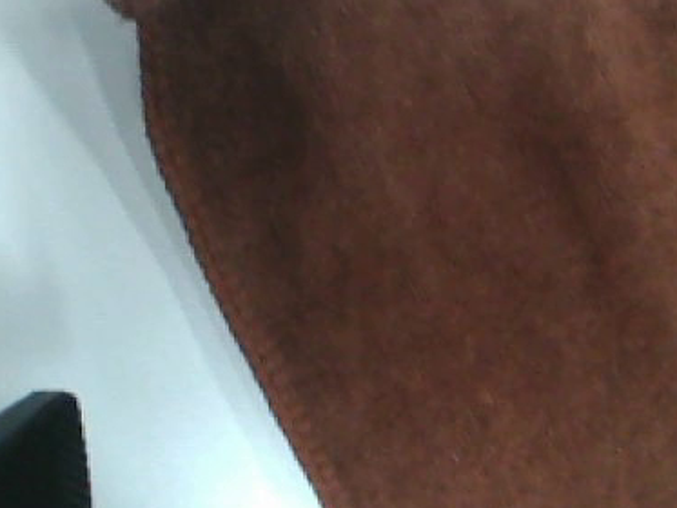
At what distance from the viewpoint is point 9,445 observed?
4.08 inches

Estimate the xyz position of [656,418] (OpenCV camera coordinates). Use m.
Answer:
(0.064, 0.033, 0.177)

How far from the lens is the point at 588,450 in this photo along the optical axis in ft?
0.57

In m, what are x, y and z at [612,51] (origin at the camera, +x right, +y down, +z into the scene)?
(0.052, -0.038, 0.164)

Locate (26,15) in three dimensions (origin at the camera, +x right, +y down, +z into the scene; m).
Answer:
(-0.047, -0.037, 0.142)

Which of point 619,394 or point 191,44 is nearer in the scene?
point 191,44

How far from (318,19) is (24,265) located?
6.2 cm

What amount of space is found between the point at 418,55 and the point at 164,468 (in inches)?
3.26

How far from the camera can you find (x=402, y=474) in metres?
0.17

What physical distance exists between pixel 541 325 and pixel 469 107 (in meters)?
0.04

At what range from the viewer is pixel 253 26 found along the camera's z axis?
0.15 metres

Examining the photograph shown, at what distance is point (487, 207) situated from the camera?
0.533 ft

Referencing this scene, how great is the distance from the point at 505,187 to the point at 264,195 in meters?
0.04

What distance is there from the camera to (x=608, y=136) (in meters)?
0.17

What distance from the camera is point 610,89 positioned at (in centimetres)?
16.5

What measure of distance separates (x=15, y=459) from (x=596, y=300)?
108 mm

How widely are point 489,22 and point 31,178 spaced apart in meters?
0.08

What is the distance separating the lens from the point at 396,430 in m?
0.16

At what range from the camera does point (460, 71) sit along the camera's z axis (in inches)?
6.22
